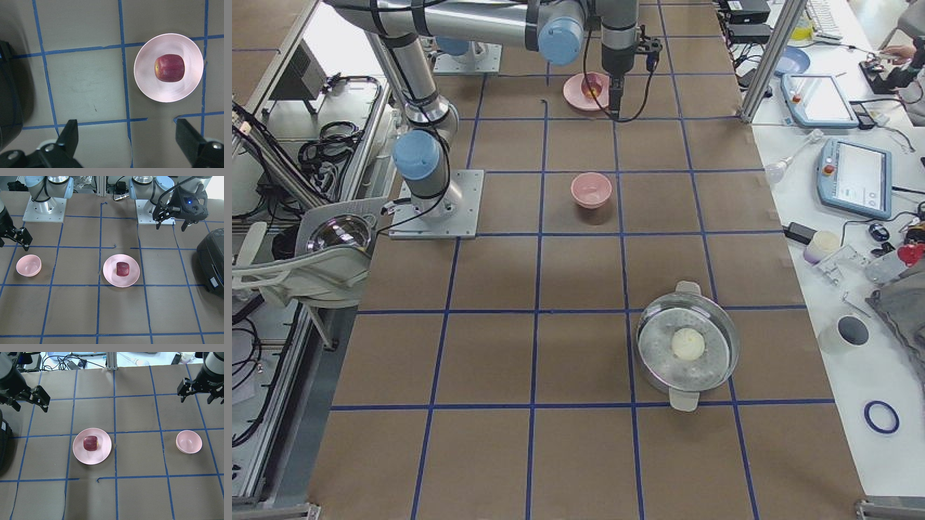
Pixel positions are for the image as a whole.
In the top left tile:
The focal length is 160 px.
Operator: Tell me if the plate at [147, 84] is further right than the fingers. (yes/no)
Robot: Yes.
Operator: The apple at [169, 68] — depth in mm? Roughly is fine.
Robot: Approximately 410 mm.
Operator: Shift the hand to face the apple at [169, 68]: how much over and up or down in mm? Roughly is fine.
Robot: Right by 120 mm, then up by 23 mm.
Operator: In this picture, how far from the camera is the plate at [147, 84] in mm? Roughly is fine.
Robot: Approximately 489 mm.
